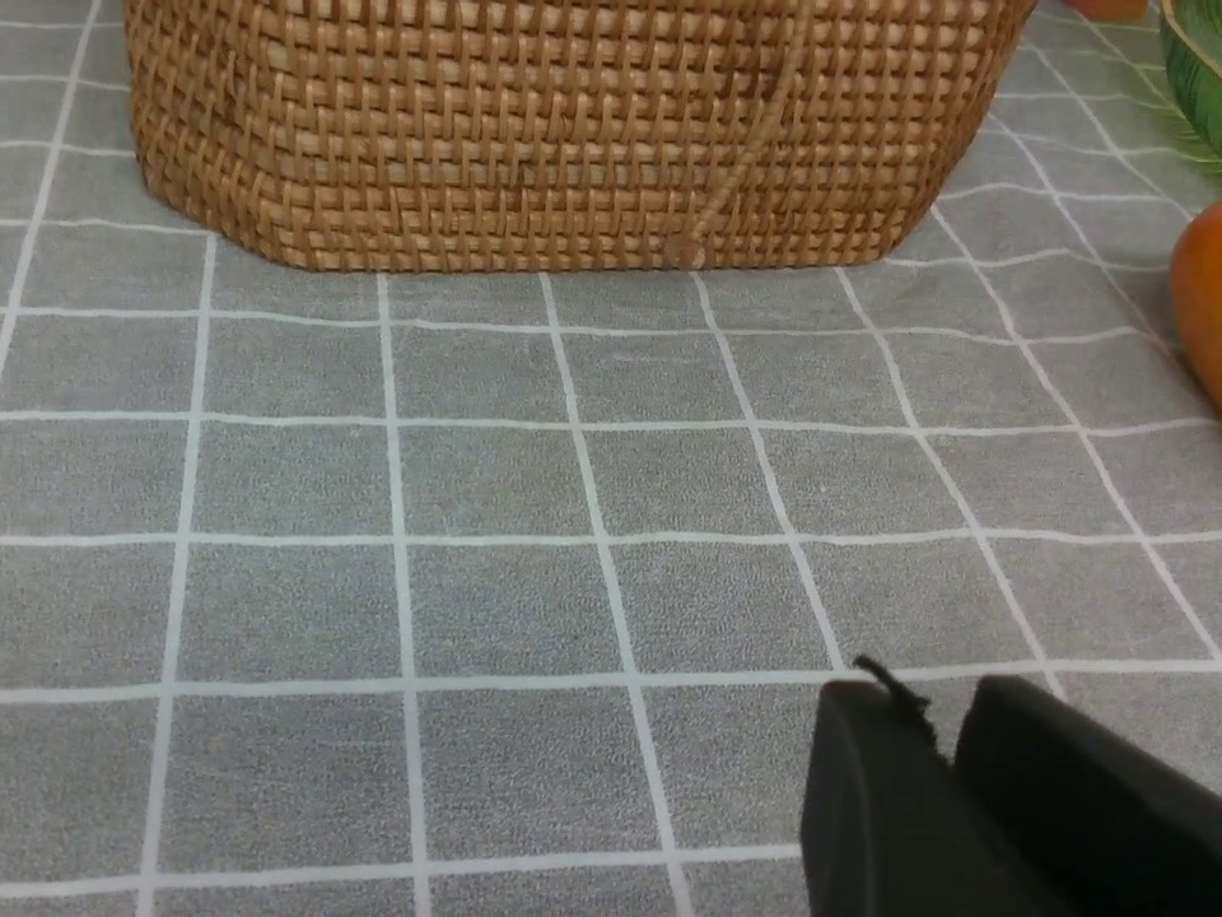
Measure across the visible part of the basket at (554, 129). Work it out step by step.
Real size ~ 25.4 cm
Opposite edges: (133, 136), (973, 136)
Size in the image = 973 - 133 = 840 px
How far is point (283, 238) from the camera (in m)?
0.33
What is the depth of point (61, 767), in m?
0.21
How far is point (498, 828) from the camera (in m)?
0.22
